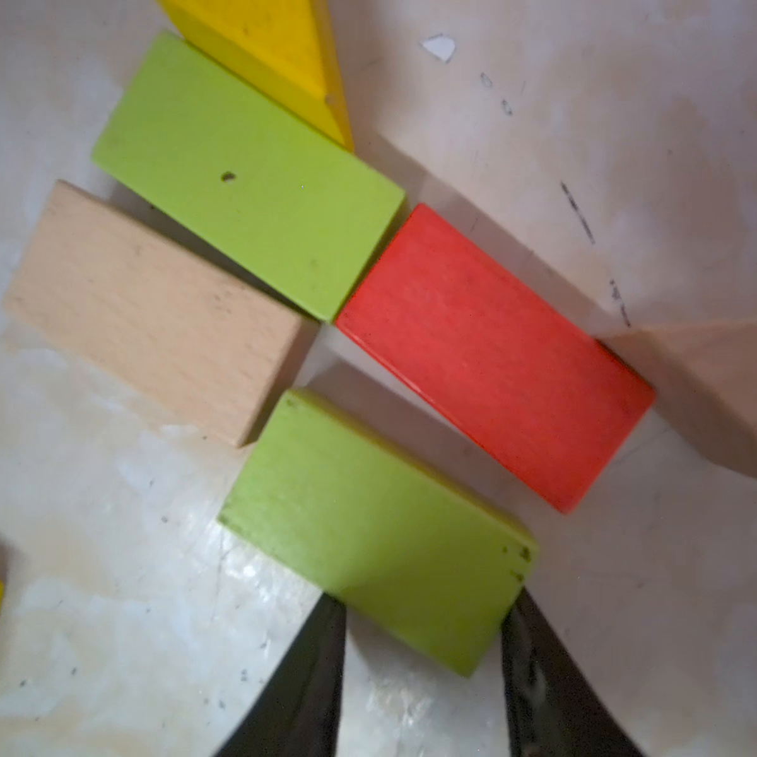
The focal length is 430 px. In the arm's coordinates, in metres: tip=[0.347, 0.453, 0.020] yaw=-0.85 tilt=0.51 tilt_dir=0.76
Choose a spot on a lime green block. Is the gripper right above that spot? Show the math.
Lime green block: pixel (379, 531)
Where the gripper would land: (414, 615)
Offset right in the picture ≈ -0.007 m
Offset up in the picture ≈ 0.021 m
Picture right, in the arm's axes = (cos(yaw), sin(yaw)) = (cos(-0.85), sin(-0.85)) = (0.660, -0.751)
Picture up, in the arm's axes = (-sin(yaw), cos(yaw)) = (0.751, 0.660)
Move = offset right · picture right + offset up · picture up = -0.007 · (0.660, -0.751) + 0.021 · (0.751, 0.660) = (0.011, 0.019) m
Goal = tip + move = (0.347, 0.453) + (0.011, 0.019) = (0.358, 0.472) m
Distance to move = √(0.011² + 0.019²) = 0.022 m
Lined up (within 0.02 m)? 0.022 ≥ 0.02, so no
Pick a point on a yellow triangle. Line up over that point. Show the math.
Yellow triangle: pixel (275, 45)
Where the gripper would land: (414, 615)
Offset right in the picture ≈ -0.025 m
Offset up in the picture ≈ 0.103 m
Picture right, in the arm's axes = (cos(yaw), sin(yaw)) = (cos(-0.85), sin(-0.85)) = (0.660, -0.751)
Picture up, in the arm's axes = (-sin(yaw), cos(yaw)) = (0.751, 0.660)
Move = offset right · picture right + offset up · picture up = -0.025 · (0.660, -0.751) + 0.103 · (0.751, 0.660) = (0.061, 0.087) m
Goal = tip + move = (0.347, 0.453) + (0.061, 0.087) = (0.408, 0.540) m
Distance to move = √(0.061² + 0.087²) = 0.106 m
Lined up before the move (within 0.02 m)? 0.106 ≥ 0.02, so no
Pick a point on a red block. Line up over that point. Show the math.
Red block: pixel (492, 354)
Where the gripper would land: (414, 615)
Offset right in the picture ≈ 0.016 m
Offset up in the picture ≈ 0.054 m
Picture right, in the arm's axes = (cos(yaw), sin(yaw)) = (cos(-0.85), sin(-0.85)) = (0.660, -0.751)
Picture up, in the arm's axes = (-sin(yaw), cos(yaw)) = (0.751, 0.660)
Move = offset right · picture right + offset up · picture up = 0.016 · (0.660, -0.751) + 0.054 · (0.751, 0.660) = (0.051, 0.024) m
Goal = tip + move = (0.347, 0.453) + (0.051, 0.024) = (0.398, 0.477) m
Distance to move = √(0.051² + 0.024²) = 0.056 m
Lined up before the move (within 0.02 m)? 0.056 ≥ 0.02, so no
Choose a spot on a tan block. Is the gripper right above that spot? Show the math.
Tan block: pixel (158, 307)
Where the gripper would land: (414, 615)
Offset right in the picture ≈ -0.055 m
Offset up in the picture ≈ 0.063 m
Picture right, in the arm's axes = (cos(yaw), sin(yaw)) = (cos(-0.85), sin(-0.85)) = (0.660, -0.751)
Picture up, in the arm's axes = (-sin(yaw), cos(yaw)) = (0.751, 0.660)
Move = offset right · picture right + offset up · picture up = -0.055 · (0.660, -0.751) + 0.063 · (0.751, 0.660) = (0.011, 0.083) m
Goal = tip + move = (0.347, 0.453) + (0.011, 0.083) = (0.358, 0.536) m
Distance to move = √(0.011² + 0.083²) = 0.084 m
Lined up (within 0.02 m)? 0.084 ≥ 0.02, so no
